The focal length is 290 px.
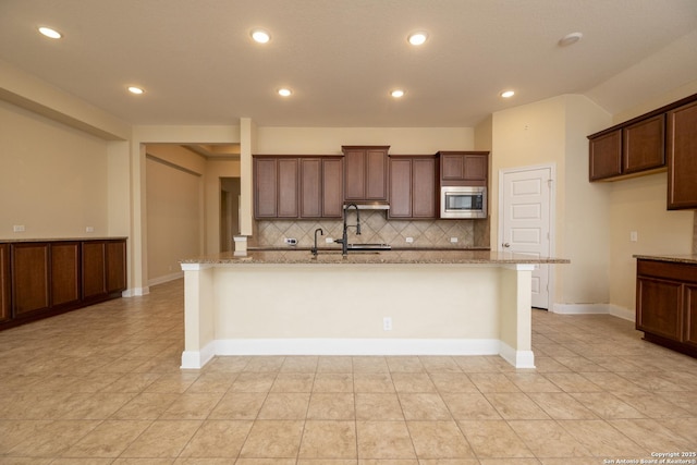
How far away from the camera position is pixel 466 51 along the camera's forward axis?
297cm

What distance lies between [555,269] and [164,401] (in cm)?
470

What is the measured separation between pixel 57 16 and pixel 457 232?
5.52m

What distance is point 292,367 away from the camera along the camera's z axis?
2.51 meters

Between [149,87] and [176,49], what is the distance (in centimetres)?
115

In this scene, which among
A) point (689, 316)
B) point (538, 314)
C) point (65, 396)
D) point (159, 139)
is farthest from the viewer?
point (159, 139)

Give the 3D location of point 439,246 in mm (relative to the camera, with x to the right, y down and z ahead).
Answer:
(1554, 242, 5039)

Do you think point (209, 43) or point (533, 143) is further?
point (533, 143)

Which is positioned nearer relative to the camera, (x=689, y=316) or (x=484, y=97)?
(x=689, y=316)

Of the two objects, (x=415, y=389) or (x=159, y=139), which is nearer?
(x=415, y=389)

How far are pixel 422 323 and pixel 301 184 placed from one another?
10.2ft

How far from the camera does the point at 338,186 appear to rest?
492 cm

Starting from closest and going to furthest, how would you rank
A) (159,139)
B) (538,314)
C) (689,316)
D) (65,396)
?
(65,396) < (689,316) < (538,314) < (159,139)

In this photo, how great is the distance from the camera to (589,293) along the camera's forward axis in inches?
162

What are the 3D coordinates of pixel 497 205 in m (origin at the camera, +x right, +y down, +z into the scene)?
(2.33, -0.43, 4.63)

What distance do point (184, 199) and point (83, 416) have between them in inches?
240

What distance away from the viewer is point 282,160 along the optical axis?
4926 mm

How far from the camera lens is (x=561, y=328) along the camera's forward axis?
3506mm

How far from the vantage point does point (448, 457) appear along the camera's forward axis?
1.52 meters

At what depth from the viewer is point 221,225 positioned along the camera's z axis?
8.64 meters

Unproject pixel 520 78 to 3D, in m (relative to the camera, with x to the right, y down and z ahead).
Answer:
(2.06, -1.84, 3.54)

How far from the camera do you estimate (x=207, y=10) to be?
7.89 feet

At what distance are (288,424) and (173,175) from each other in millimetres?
6528
